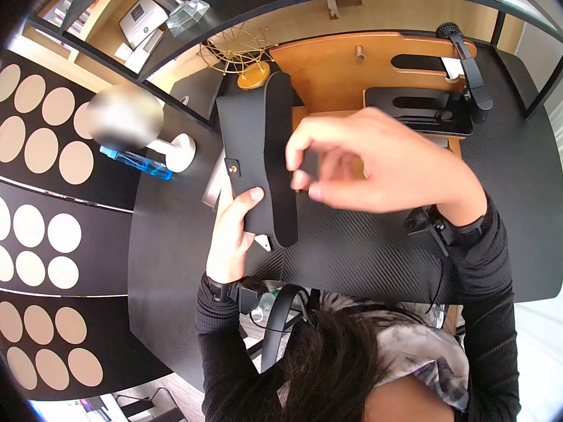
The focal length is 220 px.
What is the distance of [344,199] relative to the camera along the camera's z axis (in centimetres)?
13.6

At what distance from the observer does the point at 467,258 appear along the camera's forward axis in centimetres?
13.1

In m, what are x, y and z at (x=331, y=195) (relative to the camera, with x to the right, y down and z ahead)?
(0.033, -0.010, 0.140)

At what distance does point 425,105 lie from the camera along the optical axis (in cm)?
27.9

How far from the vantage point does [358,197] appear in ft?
0.427

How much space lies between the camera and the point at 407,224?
0.584 feet

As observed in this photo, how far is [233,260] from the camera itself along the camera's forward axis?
269mm

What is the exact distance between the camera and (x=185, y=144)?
49.7 centimetres

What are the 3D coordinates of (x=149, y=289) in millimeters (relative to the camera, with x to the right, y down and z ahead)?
(-393, 230, 519)

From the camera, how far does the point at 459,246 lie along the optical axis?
0.147 m

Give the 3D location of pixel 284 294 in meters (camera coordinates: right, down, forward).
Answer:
(0.005, 0.210, 0.512)

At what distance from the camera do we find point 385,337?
0.625ft
